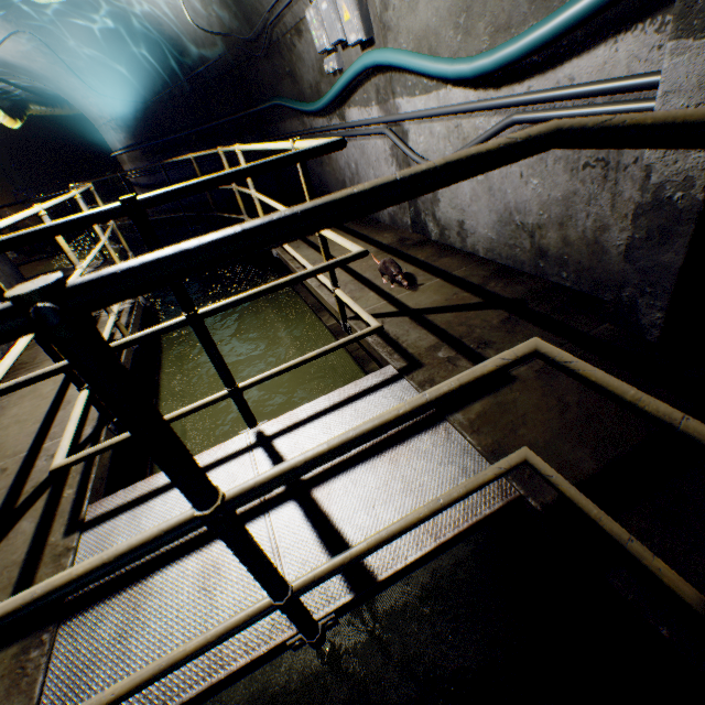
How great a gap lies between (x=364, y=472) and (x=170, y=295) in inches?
275

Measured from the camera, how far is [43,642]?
4.30ft

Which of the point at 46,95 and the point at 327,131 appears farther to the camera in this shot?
the point at 46,95

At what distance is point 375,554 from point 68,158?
2208 cm

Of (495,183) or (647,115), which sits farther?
(495,183)

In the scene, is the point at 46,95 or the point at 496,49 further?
the point at 46,95

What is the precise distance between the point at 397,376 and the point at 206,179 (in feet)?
4.55

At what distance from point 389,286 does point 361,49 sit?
2.43 metres

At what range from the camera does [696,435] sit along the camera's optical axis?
642 millimetres

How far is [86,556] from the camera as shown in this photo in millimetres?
1585

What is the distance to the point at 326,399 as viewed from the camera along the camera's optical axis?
82.2 inches

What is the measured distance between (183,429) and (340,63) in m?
4.25

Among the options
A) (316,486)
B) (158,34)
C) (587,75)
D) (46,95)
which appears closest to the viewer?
(316,486)

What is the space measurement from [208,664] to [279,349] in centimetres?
360

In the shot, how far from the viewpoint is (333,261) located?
1774mm

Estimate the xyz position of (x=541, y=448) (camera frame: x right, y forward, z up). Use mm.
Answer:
(805, 1502, -411)

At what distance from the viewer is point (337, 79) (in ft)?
13.6

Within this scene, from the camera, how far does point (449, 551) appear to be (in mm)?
2180

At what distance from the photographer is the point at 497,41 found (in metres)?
2.17

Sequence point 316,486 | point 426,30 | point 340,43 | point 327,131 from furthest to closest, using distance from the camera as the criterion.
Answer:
point 327,131
point 340,43
point 426,30
point 316,486

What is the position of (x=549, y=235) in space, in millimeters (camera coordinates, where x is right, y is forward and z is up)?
(1354, 2428, 808)

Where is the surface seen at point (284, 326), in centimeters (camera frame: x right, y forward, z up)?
(-97, 505, 37)

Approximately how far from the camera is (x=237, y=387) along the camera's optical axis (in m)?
1.87
